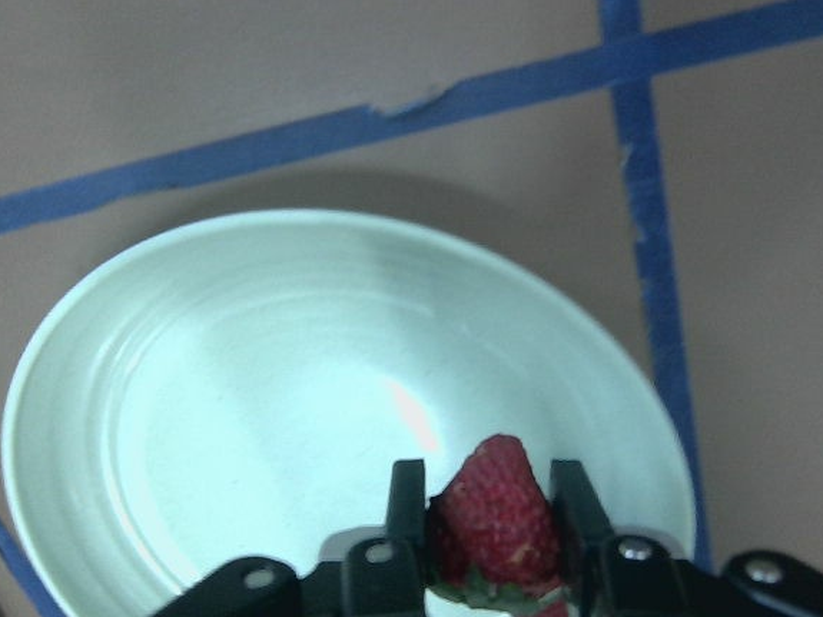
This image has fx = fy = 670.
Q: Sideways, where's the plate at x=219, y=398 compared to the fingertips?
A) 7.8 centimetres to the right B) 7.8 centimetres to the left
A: B
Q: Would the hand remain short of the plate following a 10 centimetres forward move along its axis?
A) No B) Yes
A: A
